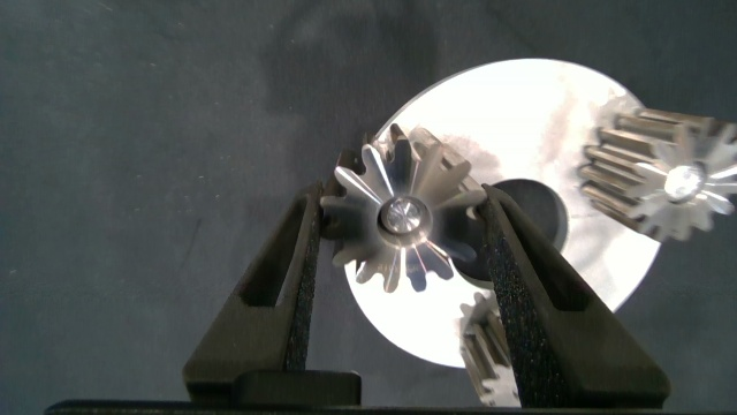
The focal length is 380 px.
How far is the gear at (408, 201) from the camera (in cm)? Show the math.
Physical size ≈ 4.3 cm
Opposite edges: (380, 274), (431, 145)
Size in pixels = √((431 − 380)² + (274 − 145)²) = 139 px
Depth = focal length × physical size ÷ size in pixels = 380 × 4.3 ÷ 139 = 11.8 cm
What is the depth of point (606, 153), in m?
0.135
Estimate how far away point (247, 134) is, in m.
0.141
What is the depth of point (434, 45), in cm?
13.6
